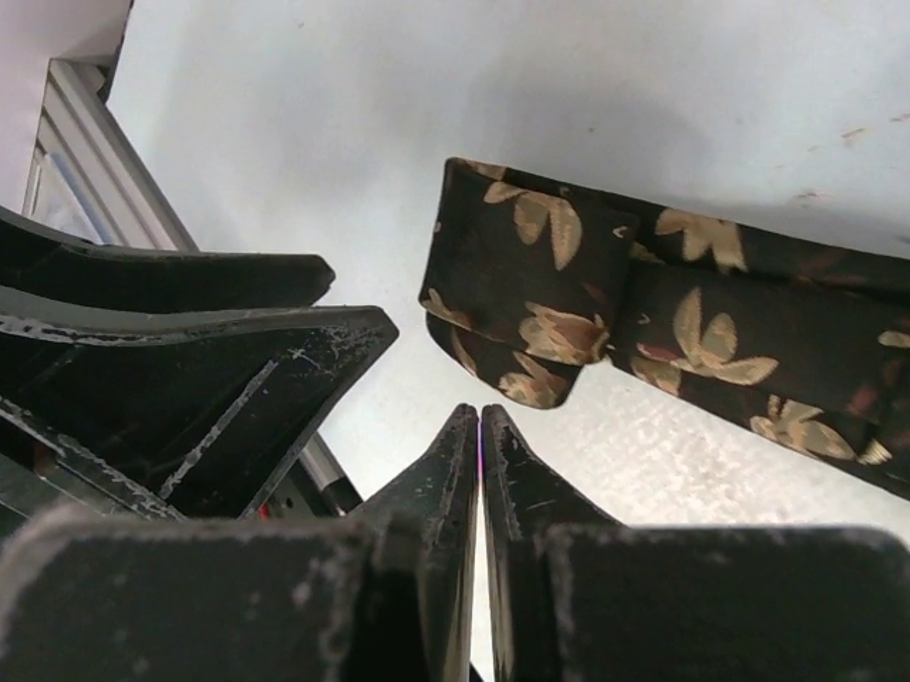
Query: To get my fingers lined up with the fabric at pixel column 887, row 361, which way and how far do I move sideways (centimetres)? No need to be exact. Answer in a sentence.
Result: The horizontal offset in the image from the tool tip to the fabric at pixel column 887, row 361 is 11 cm right.
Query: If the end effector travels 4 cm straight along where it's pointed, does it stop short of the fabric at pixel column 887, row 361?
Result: No.
